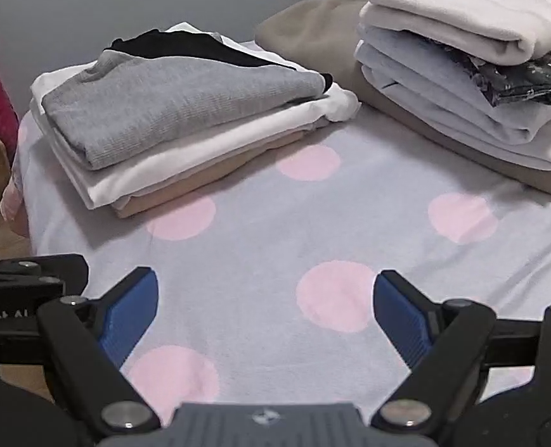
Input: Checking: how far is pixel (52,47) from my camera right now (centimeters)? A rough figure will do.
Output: 135 centimeters, roughly.
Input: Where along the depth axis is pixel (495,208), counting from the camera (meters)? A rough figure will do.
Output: Pixel (495,208) sits about 0.44 meters away.
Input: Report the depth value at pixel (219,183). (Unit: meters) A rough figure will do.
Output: Close to 0.48 meters.
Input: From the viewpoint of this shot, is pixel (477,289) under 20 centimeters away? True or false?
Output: false
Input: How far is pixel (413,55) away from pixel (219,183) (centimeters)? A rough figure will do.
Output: Best guess: 25 centimeters.
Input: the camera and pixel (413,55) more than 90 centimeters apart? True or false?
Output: false
